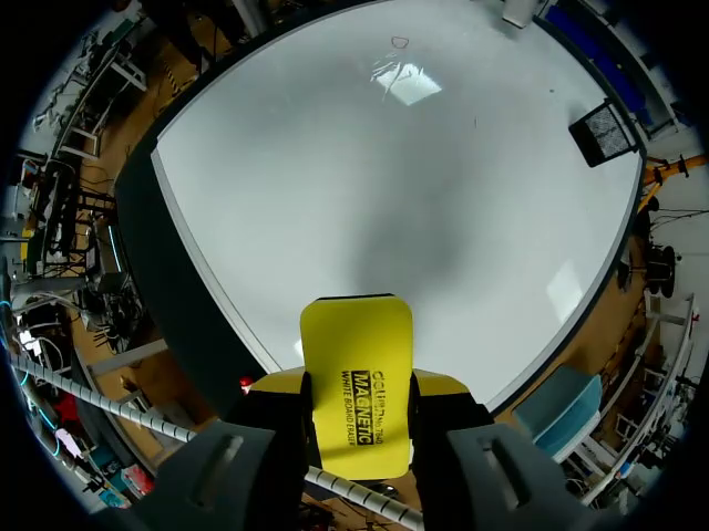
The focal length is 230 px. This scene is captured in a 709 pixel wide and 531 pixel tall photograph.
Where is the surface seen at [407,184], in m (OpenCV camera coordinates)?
(0.044, -0.081, 0.205)

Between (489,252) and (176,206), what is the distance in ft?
1.183

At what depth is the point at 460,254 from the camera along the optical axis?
204 mm

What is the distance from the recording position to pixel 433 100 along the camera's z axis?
0.659 feet

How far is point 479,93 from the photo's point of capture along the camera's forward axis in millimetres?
198

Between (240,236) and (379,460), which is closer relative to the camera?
(379,460)

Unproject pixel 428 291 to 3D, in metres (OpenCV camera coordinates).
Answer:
(0.062, 0.019, 0.206)

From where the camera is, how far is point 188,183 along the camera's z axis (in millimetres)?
216

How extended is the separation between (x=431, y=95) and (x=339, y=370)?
27.9cm

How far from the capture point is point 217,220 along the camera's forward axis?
0.214 metres

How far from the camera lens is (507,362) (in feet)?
0.667

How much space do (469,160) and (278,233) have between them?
0.671 feet

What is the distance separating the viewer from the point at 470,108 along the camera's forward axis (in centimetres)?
19.9

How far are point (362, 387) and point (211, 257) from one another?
214 millimetres

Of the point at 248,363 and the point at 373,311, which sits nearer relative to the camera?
the point at 373,311

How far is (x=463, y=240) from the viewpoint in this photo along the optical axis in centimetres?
20.3

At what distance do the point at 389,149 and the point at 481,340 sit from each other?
8.24 inches

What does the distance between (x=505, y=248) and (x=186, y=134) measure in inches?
16.68

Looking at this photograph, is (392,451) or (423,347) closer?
(392,451)

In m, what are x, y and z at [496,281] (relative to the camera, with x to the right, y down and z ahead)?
(0.135, 0.011, 0.203)

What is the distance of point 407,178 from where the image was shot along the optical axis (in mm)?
205
